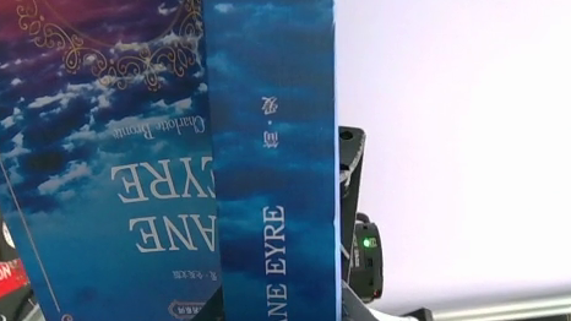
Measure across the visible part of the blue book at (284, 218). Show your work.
True span ≈ 2.4 cm
Edges: (219, 220), (338, 217)
Apparent span = √((338 − 219)² + (220 − 217)²) = 119 px
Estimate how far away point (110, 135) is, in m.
0.15
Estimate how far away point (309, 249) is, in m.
0.10
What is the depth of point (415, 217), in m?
0.76
